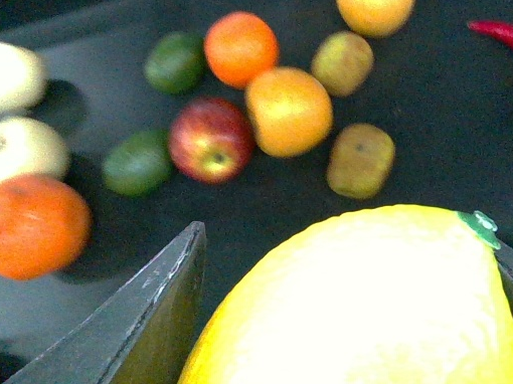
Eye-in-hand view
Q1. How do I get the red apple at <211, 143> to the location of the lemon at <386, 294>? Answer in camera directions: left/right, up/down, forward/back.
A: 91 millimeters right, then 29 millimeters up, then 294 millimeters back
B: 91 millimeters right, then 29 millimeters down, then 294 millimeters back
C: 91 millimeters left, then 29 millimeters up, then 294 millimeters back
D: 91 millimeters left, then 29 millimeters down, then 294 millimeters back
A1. B

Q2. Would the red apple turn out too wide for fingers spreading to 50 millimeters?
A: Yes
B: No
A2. A

